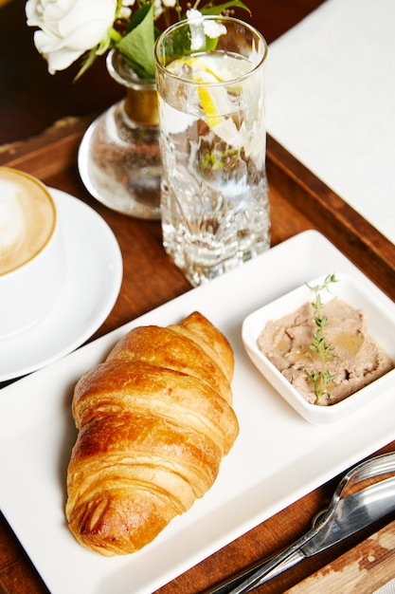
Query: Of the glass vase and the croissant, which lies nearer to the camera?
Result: The croissant.
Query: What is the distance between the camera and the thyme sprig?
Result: 57.9 cm.
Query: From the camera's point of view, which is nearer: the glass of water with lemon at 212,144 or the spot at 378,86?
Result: The glass of water with lemon at 212,144.
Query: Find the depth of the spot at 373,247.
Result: 65.1 cm.
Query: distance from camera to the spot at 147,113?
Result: 66.4 cm.
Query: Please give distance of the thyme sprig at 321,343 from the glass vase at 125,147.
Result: 18.5 cm.
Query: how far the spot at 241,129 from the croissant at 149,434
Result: 16.7 cm.
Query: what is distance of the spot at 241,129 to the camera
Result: 58.9 cm.
